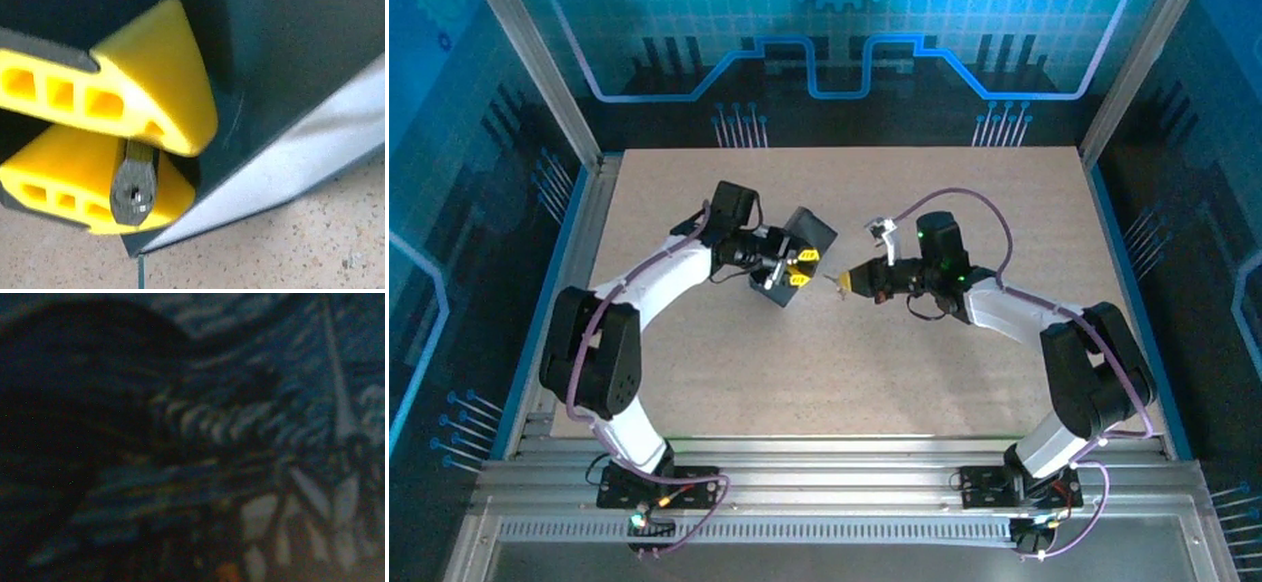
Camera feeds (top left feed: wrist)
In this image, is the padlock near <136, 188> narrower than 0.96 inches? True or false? True
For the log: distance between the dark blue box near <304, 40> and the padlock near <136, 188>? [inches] Close to 2.3 inches.
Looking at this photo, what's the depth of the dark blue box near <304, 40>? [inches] The depth is 4.2 inches.
